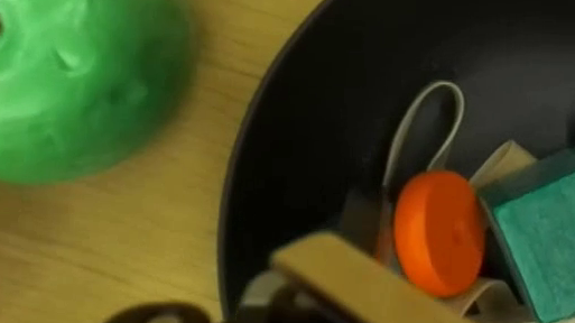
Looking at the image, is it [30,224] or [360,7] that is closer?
[360,7]

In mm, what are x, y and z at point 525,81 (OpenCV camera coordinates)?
(76, -25, 255)

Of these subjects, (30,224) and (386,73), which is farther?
(30,224)

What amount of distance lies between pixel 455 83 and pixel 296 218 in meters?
0.067

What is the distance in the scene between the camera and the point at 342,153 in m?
0.249

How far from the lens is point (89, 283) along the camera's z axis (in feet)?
0.925

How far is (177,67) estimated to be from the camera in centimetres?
23.2

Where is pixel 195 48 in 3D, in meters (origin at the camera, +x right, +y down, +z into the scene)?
(-0.026, -0.033, 0.246)

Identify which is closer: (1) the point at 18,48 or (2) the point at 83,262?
(1) the point at 18,48

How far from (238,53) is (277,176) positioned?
6.3 cm

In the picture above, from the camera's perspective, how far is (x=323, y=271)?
0.367 feet

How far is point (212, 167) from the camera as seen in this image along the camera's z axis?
0.274 metres

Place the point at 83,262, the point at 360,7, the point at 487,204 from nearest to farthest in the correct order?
1. the point at 360,7
2. the point at 487,204
3. the point at 83,262

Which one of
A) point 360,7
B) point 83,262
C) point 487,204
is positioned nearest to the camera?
point 360,7

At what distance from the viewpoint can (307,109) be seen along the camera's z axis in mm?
224

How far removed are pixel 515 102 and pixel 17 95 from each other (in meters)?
0.142

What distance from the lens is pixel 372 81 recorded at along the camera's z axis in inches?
9.53

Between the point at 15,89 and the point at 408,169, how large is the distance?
11.5cm

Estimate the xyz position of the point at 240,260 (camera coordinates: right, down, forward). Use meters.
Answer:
(-0.011, 0.024, 0.211)

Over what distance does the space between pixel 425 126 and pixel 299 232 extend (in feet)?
0.178

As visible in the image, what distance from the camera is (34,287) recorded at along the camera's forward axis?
28.4 cm

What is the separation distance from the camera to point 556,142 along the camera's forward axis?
0.840ft

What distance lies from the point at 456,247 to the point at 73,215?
123 mm
